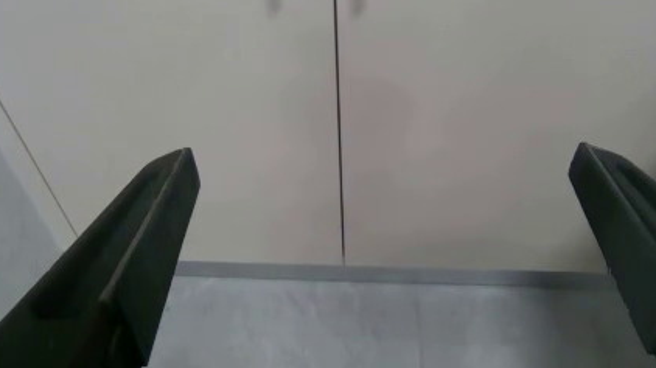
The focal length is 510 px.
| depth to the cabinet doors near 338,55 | 557 millimeters |
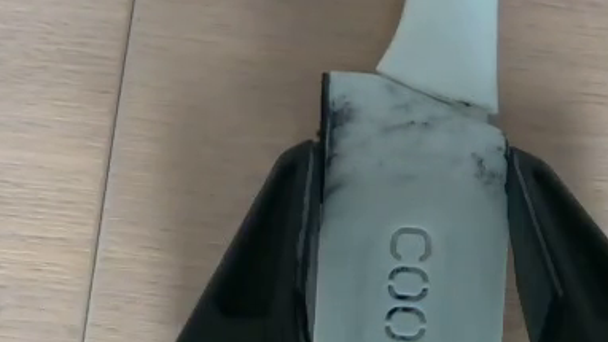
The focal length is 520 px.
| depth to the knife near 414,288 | 118 millimeters |
